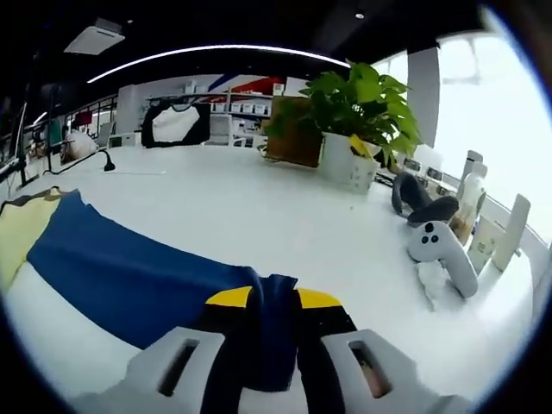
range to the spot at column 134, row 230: 0.16 m
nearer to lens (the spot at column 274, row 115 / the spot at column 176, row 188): the spot at column 176, row 188
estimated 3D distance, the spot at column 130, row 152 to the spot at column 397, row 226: 1.00 m
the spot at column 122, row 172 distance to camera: 0.34 m
